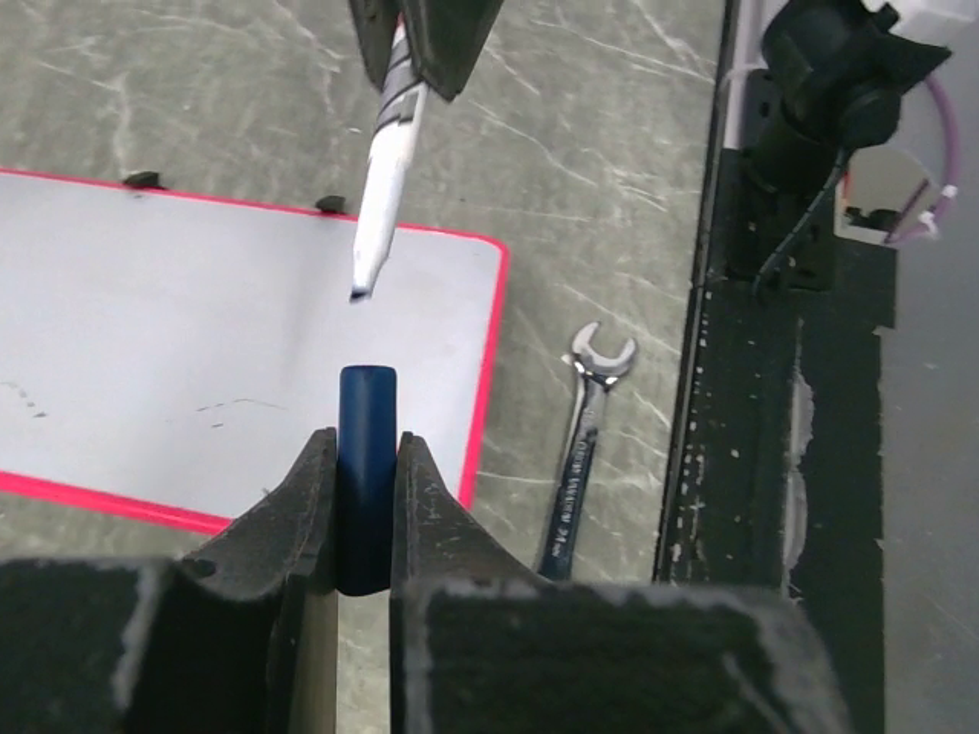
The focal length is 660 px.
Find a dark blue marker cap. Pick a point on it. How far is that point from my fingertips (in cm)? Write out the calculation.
Where the fingertips would meet: pixel (378, 448), depth ≈ 14.9 cm
Dark blue marker cap: pixel (367, 413), depth ≈ 12.3 cm
Forward = object depth − fingertip depth = 12.3 − 14.9 = -2.6 cm
Right of the fingertips ≈ -0.1 cm
Down from the fingertips ≈ -1.0 cm
Straight-line distance = √(forward² + right² + down²) = √((-2.6)² + (-0.1)² + (-1.0)²) = 2.8 cm
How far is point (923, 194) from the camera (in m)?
0.476
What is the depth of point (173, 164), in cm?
54.8
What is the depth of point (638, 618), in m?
0.034
